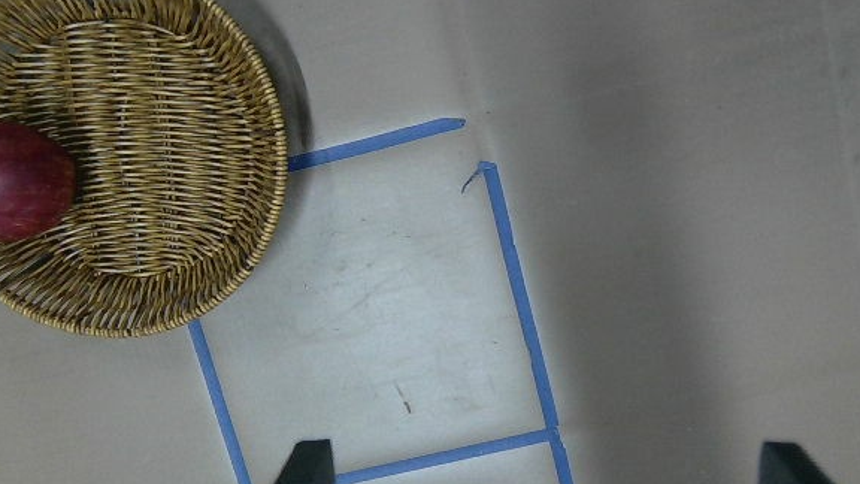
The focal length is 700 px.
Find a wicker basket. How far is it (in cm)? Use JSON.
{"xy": [157, 99], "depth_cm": 47.5}
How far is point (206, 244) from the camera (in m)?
0.489
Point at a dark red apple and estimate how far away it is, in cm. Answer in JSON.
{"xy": [21, 181], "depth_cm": 43.1}
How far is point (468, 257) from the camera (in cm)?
49.1
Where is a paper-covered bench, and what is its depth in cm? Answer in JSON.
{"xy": [709, 99], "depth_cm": 46.5}
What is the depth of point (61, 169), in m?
0.457
